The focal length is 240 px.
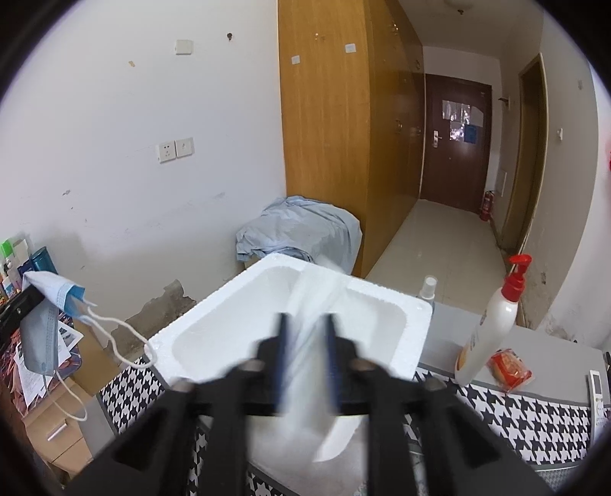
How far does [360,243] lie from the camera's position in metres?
1.378

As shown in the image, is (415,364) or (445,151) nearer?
(415,364)

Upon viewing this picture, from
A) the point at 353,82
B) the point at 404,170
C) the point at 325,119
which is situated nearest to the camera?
the point at 353,82

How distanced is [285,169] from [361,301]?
146.8cm

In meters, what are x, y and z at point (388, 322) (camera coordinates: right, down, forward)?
(0.071, 0.054, 0.187)

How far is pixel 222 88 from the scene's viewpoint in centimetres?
89.5

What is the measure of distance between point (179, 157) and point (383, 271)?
5.215 feet

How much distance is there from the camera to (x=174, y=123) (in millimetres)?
784

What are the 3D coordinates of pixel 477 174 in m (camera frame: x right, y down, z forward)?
(2.534, -1.254, 2.599)

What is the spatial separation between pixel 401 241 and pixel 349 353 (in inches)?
90.27

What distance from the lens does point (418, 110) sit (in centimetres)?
219.2

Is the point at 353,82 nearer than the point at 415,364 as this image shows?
No

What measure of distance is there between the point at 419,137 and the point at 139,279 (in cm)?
332.5

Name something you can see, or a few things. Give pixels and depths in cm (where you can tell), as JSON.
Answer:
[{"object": "white tissue", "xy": [311, 343], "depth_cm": 12.9}, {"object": "houndstooth cloth", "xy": [535, 420]}, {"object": "white foam box", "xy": [382, 301], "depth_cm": 19.1}]

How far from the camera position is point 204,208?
1.088 meters

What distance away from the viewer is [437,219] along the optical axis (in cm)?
262.5

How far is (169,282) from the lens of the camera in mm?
1022

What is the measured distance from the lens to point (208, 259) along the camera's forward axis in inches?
47.26
